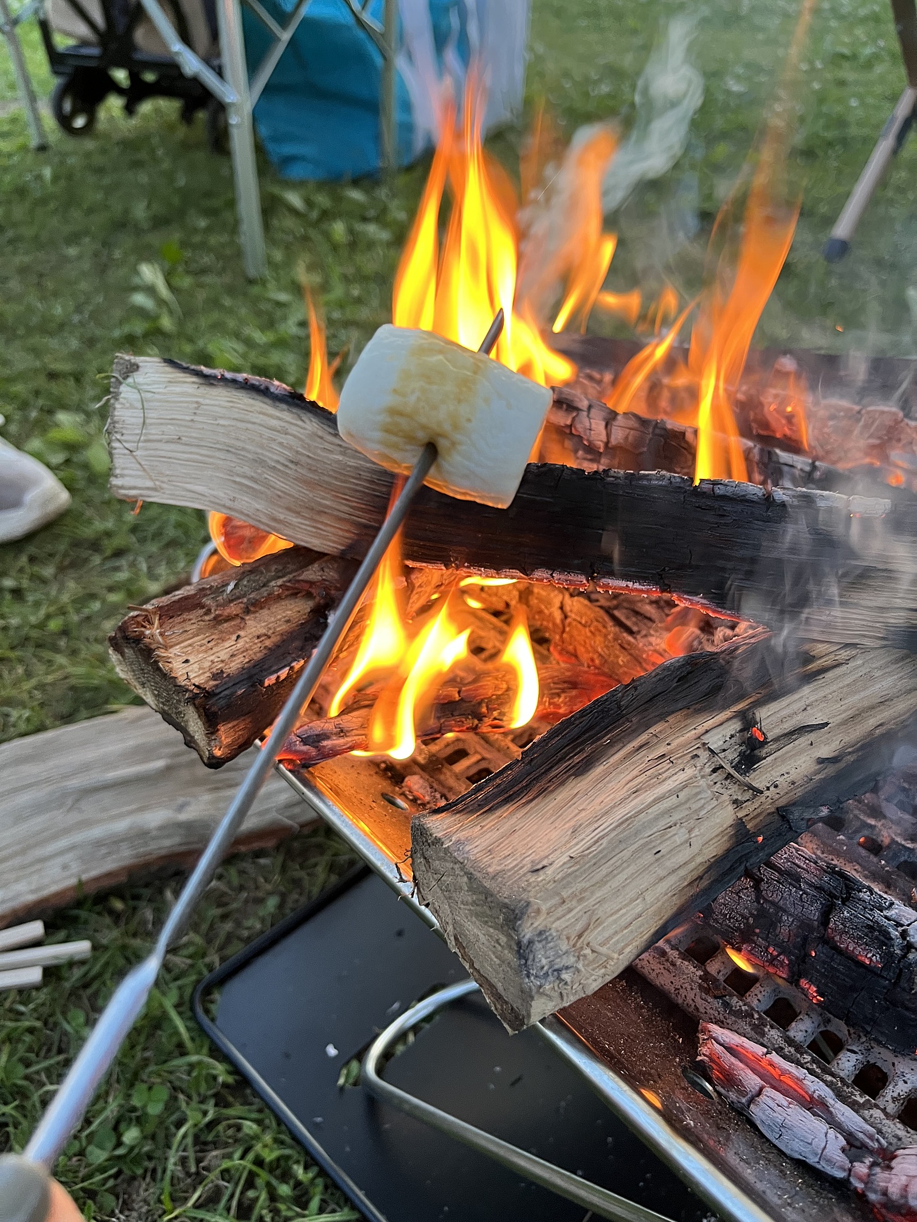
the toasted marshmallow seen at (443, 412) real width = 2.7 cm
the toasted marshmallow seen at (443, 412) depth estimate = 23.6 cm
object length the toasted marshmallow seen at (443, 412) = 3.8 cm
